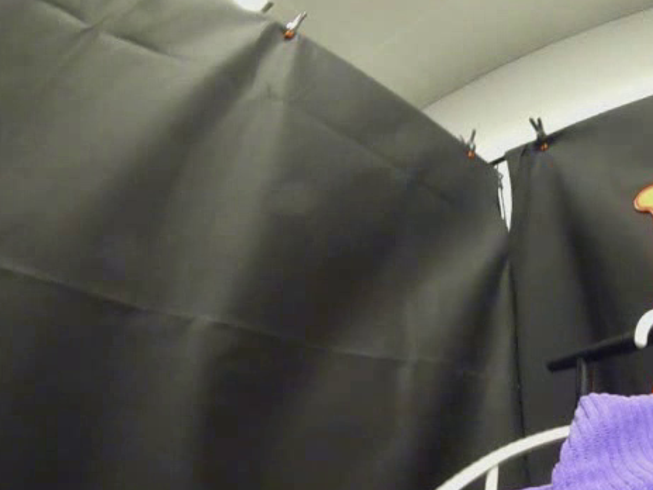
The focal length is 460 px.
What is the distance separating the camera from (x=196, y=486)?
424mm

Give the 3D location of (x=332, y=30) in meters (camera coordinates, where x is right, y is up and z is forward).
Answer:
(-0.073, 1.060, 1.791)

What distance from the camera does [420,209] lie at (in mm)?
840

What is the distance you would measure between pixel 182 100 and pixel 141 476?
1.781 feet

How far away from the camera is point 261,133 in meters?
0.685

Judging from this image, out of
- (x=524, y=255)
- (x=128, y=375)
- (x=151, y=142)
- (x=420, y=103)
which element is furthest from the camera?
(x=420, y=103)

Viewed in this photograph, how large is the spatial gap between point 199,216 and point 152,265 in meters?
0.098

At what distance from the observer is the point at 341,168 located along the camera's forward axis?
75.7cm

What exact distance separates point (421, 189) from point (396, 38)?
52.88 inches

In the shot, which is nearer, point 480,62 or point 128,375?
point 128,375

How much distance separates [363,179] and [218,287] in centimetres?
35.1

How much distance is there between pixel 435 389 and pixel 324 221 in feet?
1.131

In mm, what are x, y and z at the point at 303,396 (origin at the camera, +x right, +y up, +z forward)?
(-39, -212, 548)

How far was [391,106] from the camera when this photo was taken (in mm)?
922

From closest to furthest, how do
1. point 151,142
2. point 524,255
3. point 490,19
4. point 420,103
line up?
point 151,142 → point 524,255 → point 490,19 → point 420,103

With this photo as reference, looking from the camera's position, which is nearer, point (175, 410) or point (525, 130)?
point (175, 410)

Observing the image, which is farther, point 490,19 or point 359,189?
point 490,19

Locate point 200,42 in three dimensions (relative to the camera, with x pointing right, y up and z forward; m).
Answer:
(-0.249, 0.381, 0.671)

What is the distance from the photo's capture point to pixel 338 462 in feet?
1.714

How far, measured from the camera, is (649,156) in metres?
0.690

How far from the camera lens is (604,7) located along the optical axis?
142.6 cm

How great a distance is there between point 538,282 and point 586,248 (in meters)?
0.127

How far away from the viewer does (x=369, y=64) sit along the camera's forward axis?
2011mm
